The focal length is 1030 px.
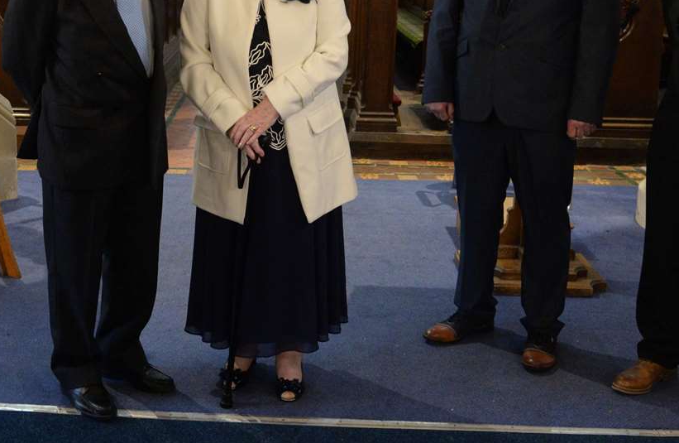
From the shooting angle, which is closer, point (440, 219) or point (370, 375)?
point (370, 375)

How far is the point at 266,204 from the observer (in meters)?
2.77

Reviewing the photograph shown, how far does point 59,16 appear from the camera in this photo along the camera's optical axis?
2.53 m

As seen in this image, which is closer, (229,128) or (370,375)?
(229,128)

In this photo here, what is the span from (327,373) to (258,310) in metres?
0.44

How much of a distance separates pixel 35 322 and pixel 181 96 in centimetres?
458

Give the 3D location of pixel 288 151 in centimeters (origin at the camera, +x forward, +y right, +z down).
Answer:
(274, -14, -19)

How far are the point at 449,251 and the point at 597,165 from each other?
6.36ft

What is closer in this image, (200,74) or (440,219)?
(200,74)

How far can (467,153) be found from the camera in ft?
10.8

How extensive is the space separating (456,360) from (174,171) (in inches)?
103

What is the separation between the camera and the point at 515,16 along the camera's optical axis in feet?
10.1

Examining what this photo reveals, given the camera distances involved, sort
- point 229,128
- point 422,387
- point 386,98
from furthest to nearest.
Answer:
point 386,98 > point 422,387 > point 229,128

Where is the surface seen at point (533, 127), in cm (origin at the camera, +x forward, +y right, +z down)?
(313, 57, -28)

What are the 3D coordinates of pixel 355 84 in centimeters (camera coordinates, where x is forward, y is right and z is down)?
(672, 10, -89)

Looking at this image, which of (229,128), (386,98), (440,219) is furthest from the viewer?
(386,98)

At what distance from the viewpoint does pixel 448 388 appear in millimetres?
3117

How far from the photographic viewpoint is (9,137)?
4749mm

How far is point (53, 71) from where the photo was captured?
2.58 m

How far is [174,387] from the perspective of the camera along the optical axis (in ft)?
9.76

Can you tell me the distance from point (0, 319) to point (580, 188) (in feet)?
10.4

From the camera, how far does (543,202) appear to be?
10.5 feet

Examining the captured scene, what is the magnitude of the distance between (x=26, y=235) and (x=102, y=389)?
5.74ft
